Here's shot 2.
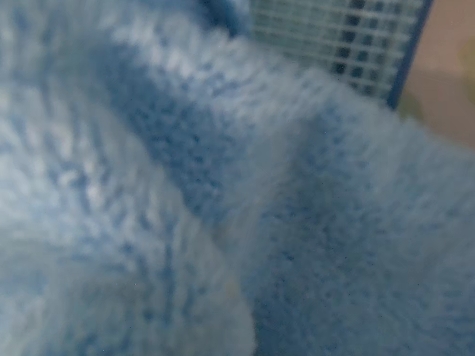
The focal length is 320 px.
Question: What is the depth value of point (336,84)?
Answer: 8.2 centimetres

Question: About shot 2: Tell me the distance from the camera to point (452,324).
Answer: 9.8 centimetres

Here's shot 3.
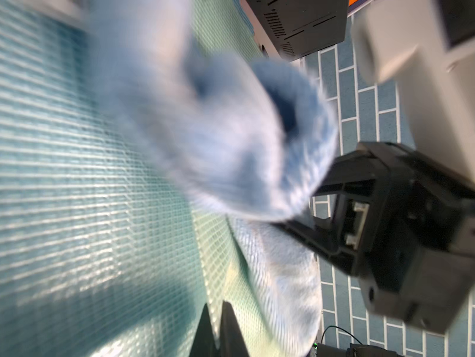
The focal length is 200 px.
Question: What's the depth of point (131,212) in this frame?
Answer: 6.8 centimetres

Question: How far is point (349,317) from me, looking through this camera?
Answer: 63.8 centimetres

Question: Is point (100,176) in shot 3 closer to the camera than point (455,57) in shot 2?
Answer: yes

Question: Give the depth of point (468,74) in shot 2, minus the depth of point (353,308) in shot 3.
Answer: -54.7 centimetres

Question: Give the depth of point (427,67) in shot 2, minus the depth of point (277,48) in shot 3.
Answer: -22.7 centimetres

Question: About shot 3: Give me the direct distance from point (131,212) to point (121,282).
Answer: 2.4 centimetres

